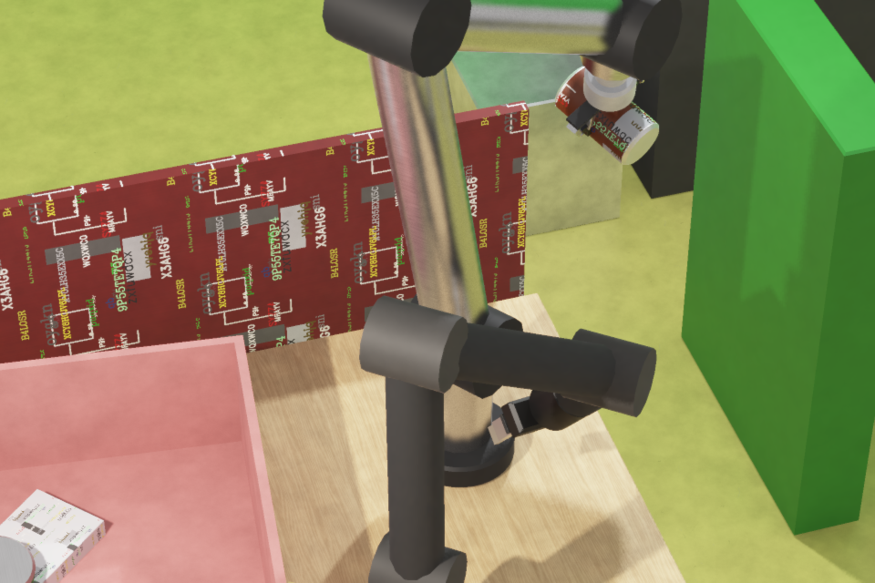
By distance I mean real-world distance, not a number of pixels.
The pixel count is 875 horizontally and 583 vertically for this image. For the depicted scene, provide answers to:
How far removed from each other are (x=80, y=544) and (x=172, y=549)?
110 mm

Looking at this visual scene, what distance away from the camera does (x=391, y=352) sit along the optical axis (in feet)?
8.290

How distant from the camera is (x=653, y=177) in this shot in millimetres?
4994

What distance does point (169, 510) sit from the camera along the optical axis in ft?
10.152

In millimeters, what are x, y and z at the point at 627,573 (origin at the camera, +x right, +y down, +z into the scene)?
(225, 335, 3020)

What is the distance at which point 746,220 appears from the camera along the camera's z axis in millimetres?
4266

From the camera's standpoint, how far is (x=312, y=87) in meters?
5.312

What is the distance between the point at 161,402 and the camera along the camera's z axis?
3.117 m

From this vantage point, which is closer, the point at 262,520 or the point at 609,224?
the point at 262,520

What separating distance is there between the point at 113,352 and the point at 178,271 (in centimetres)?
26.3

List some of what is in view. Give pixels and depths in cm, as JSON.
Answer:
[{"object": "can", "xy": [612, 127], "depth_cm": 310.3}]

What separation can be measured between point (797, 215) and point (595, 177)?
909 mm

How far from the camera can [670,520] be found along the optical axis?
4.377 m

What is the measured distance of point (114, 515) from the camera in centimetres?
308.9

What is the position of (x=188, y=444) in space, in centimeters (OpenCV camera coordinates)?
(-31.1, 19.1, 317.3)

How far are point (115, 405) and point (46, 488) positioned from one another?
13.4cm

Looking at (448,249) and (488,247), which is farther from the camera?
(488,247)

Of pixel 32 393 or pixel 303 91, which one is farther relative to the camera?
pixel 303 91
